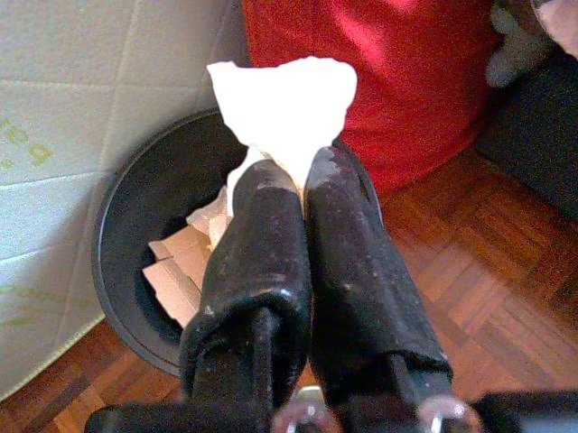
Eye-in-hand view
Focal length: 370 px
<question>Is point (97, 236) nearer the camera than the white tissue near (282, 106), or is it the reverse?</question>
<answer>The white tissue near (282, 106).</answer>
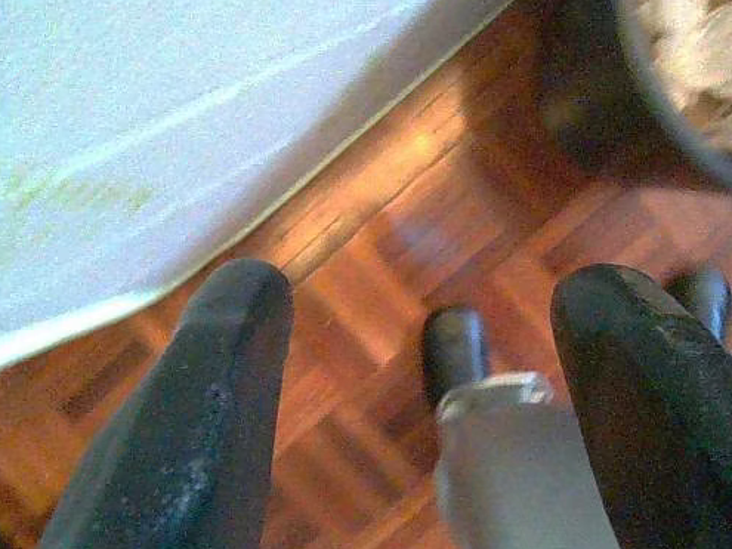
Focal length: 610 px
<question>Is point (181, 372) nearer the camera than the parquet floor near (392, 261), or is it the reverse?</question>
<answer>Point (181, 372).</answer>
